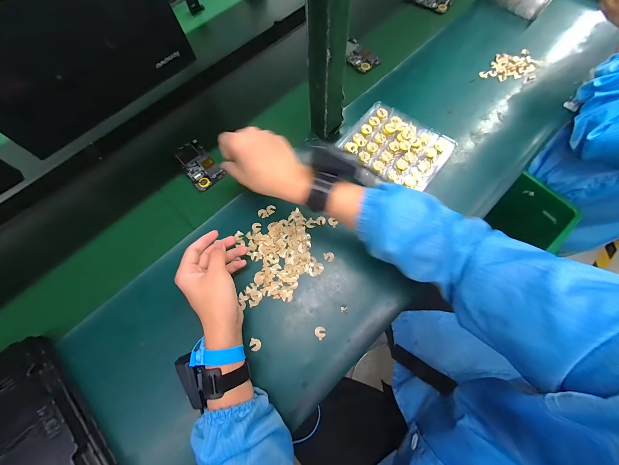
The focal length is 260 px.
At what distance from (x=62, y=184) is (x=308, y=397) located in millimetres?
672

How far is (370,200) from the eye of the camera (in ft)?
1.16

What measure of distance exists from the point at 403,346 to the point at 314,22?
1.995 ft

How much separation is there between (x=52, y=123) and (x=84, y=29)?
157 millimetres

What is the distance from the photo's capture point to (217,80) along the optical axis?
766mm

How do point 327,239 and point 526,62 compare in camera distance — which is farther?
point 526,62

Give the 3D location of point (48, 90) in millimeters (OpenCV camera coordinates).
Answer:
(-387, -211, 390)

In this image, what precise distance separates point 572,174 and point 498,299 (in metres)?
0.67

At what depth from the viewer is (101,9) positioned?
0.43 meters

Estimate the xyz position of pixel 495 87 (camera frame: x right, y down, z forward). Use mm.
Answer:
(430, -334, 609)

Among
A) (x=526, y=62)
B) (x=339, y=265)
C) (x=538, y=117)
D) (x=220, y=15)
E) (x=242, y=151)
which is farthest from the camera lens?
(x=220, y=15)

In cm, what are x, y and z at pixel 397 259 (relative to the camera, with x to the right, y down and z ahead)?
(11.9, 3.6, 35.5)

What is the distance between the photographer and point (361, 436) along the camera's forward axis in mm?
498

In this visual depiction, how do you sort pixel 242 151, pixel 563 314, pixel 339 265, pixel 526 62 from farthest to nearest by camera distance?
pixel 526 62 → pixel 339 265 → pixel 242 151 → pixel 563 314

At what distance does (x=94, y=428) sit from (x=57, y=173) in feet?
1.66

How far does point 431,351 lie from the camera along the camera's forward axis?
1.763ft

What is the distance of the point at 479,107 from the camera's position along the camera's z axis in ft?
1.95

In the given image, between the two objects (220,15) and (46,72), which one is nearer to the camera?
(46,72)

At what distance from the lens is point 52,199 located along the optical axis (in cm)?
56.9

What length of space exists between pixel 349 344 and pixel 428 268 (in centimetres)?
17.0

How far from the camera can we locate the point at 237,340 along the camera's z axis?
0.35 m

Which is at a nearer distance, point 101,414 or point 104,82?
point 101,414

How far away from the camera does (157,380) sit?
1.335 ft
